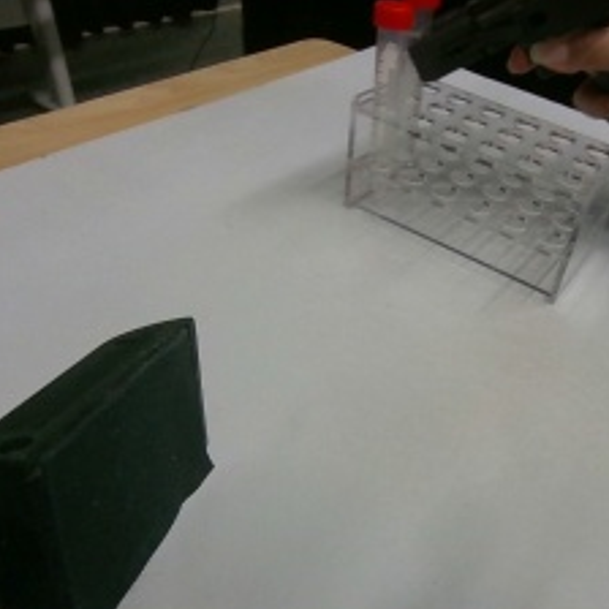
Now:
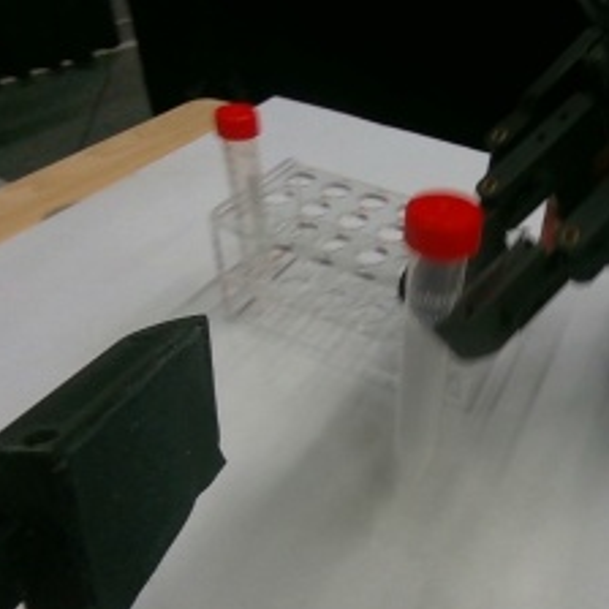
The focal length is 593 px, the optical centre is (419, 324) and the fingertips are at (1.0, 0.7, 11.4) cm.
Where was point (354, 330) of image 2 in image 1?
[466, 218]
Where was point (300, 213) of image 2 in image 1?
[429, 111]
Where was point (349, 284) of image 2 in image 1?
[469, 172]
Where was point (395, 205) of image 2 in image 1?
[512, 118]
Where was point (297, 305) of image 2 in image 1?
[415, 193]
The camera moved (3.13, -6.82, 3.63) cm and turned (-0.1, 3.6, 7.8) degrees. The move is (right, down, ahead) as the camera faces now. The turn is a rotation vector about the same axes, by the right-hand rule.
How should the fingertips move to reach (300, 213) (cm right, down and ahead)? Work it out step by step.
In image 1: (429, 111)
Lens distortion: small
With the camera's turn undone = (429, 111) rotated by (0.1, -3.6, -7.8) degrees = (363, 112)
Parallax in y = 112 - 213 = -101 px
Pixels from centre = 112 - 324 = -212 px
Depth = (focal length * move down - pixels from centre * move ahead) / parallax = (593 * (-6.82) - (-212) * 3.63) / (-101) = (-4044.26 - (-769.56)) / (-101) = -3274.7 / (-101) = 32.4 cm
Right of the camera = (x - centre x) * depth / focal length = (300 - 419) * 32.4 / 593 = -6.5 cm
Down from the camera = (y - centre y) * depth / focal length = (213 - 324) * 32.4 / 593 = -6.1 cm
Offset = (right, down, depth) - fingertips = (-6.5, -6.1, 32.4) - (1.0, 0.7, 11.4) = (-7.5, -6.8, 21.0) cm
Between the fingers? no
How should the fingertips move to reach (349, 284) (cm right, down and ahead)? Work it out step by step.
In image 1: (469, 172)
Lens distortion: small
With the camera's turn undone = (469, 172) rotated by (0.1, -3.6, -7.8) degrees = (411, 168)
Parallax in y = 168 - 284 = -116 px
Pixels from centre = 168 - 324 = -156 px
Depth = (focal length * move down - pixels from centre * move ahead) / parallax = (593 * (-6.82) - (-156) * 3.63) / (-116) = (-4044.26 - (-566.28)) / (-116) = -3477.98 / (-116) = 30.0 cm
Right of the camera = (x - centre x) * depth / focal length = (349 - 419) * 30.0 / 593 = -3.5 cm
Down from the camera = (y - centre y) * depth / focal length = (284 - 324) * 30.0 / 593 = -2.0 cm
Offset = (right, down, depth) - fingertips = (-3.5, -2.0, 30.0) - (1.0, 0.7, 11.4) = (-4.5, -2.7, 18.6) cm
Between the fingers? no
